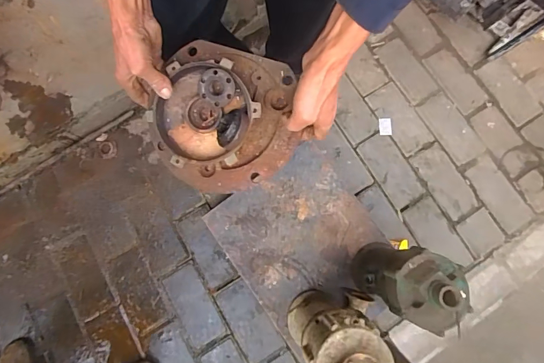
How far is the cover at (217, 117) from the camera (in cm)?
57.7
